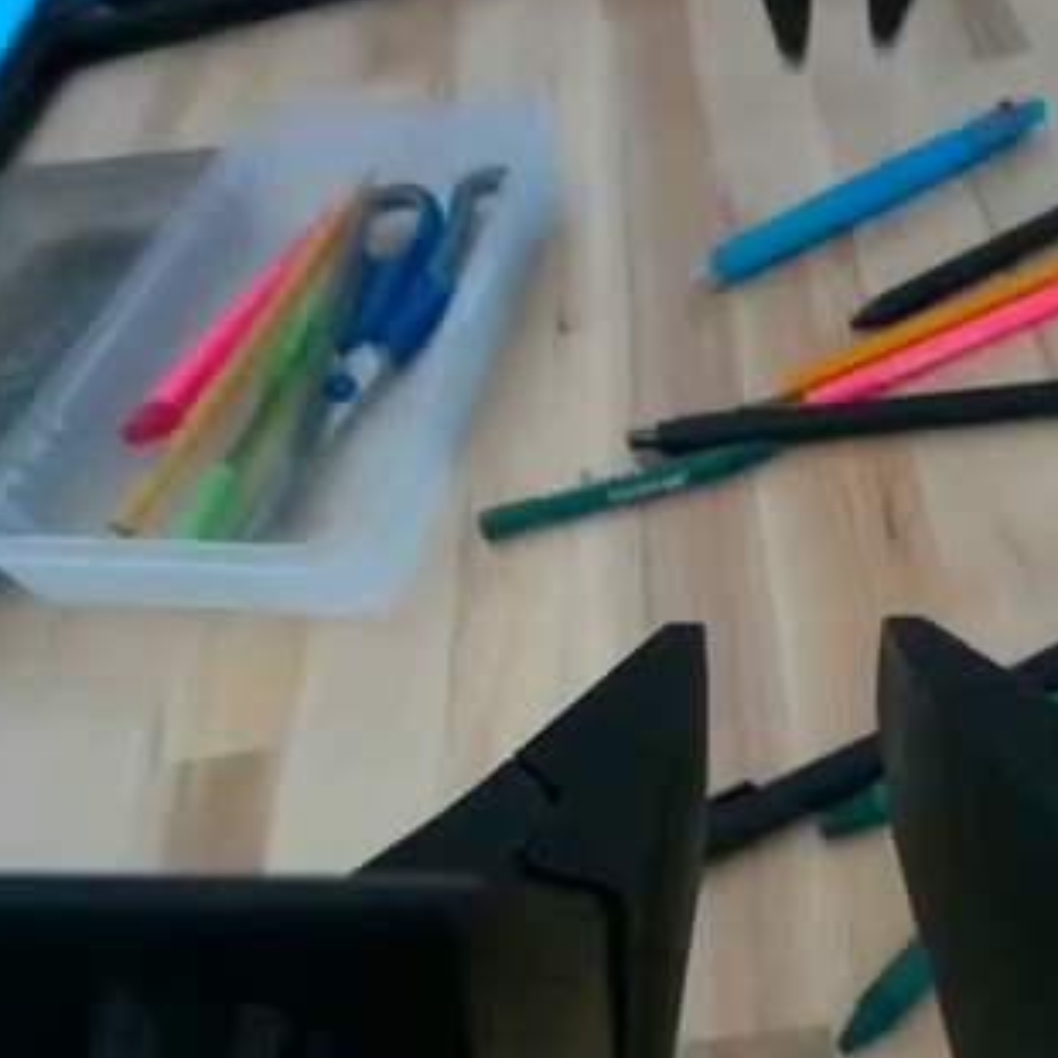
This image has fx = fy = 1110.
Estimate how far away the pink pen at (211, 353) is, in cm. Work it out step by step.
Physical size: about 9.0 cm
Endpoints: (133, 442), (299, 256)
Size in pixels = sqrt((299 - 133)^2 + (442 - 256)^2) = 249 px
Depth = focal length * physical size / size in pixels = 1110 * 9.0 / 249 = 40.1 cm
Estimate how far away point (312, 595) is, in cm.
29.7
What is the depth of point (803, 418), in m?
0.316
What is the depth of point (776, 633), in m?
0.278
